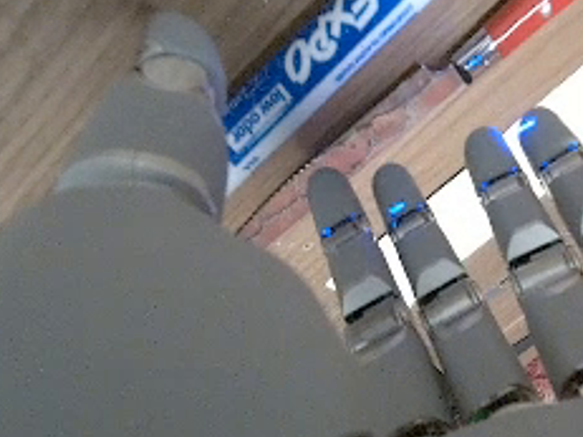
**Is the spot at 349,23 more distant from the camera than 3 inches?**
Yes

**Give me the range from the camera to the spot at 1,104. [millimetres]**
It's 155 millimetres away.

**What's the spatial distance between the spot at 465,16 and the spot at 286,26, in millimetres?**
Close to 62 millimetres.

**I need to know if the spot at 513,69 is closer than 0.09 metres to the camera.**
No

